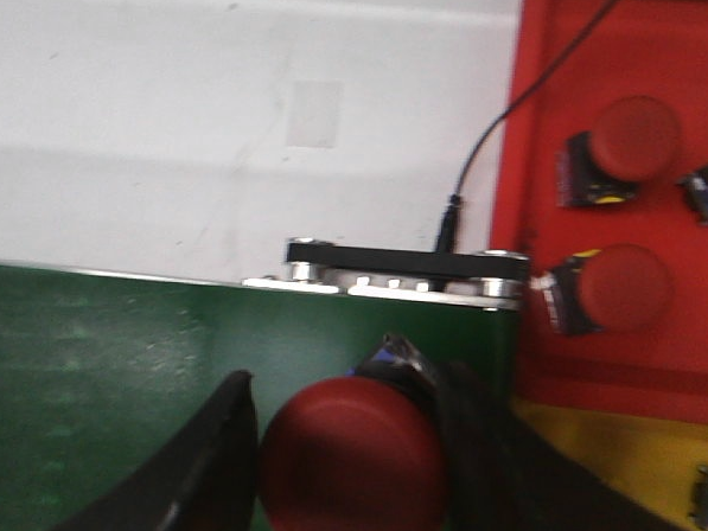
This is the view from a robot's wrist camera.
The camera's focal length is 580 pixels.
<question>Say the depth of the spot at 591,524. [centimeters]</question>
<answer>Approximately 6.5 centimetres.</answer>
<question>What's the depth to the spot at 171,146? [centimeters]</question>
<answer>Approximately 35.5 centimetres.</answer>
<question>does the camera sit more than 30 centimetres from the spot at 261,7</question>
<answer>Yes.</answer>
<question>Range to the spot at 246,448? [centimeters]</question>
<answer>Approximately 9.7 centimetres.</answer>
